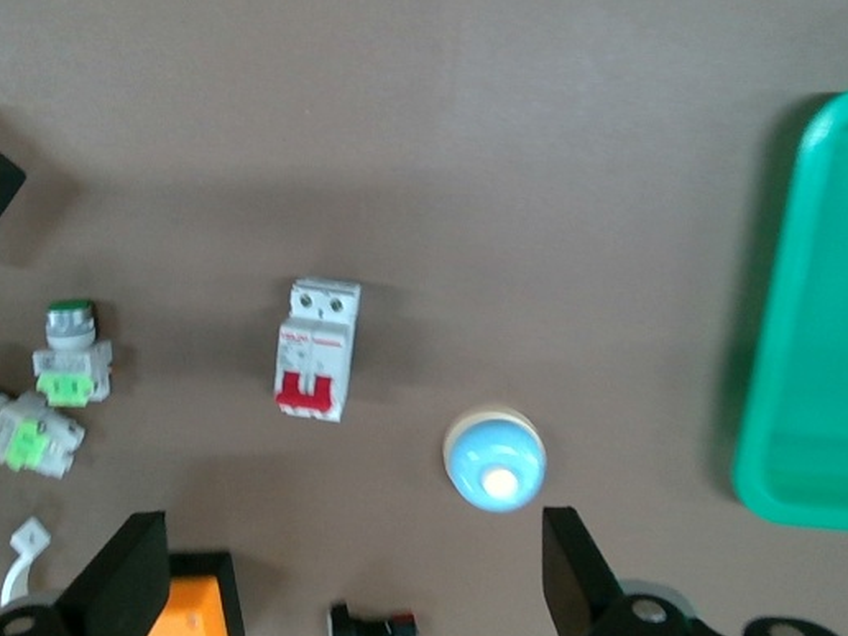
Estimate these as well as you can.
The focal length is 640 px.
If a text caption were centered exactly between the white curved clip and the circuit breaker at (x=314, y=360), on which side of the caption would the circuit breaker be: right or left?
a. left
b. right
b
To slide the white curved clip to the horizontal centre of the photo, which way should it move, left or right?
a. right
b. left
a
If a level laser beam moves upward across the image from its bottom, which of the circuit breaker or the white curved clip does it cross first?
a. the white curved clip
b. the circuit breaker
a
